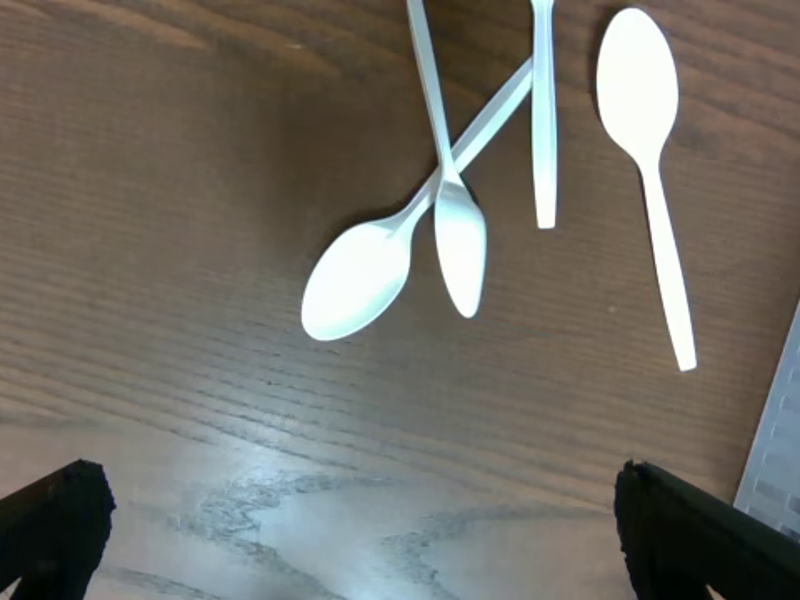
- the spoon near (x=637, y=65) offset from fingertips (millimeters): right: 127, up: 61, forward: 194
